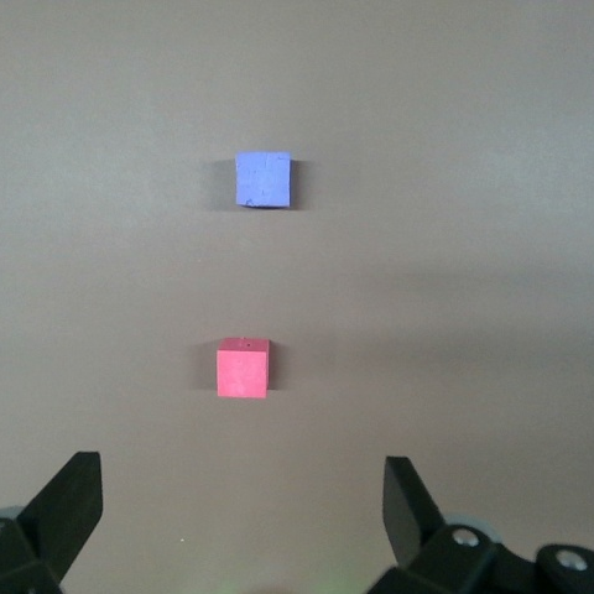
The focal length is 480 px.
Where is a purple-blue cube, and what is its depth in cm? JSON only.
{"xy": [262, 172], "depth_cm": 53.6}
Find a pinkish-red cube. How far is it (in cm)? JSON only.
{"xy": [243, 358], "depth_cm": 57.5}
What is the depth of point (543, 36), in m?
0.556
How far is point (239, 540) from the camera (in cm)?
68.4
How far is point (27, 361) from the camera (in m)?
0.646
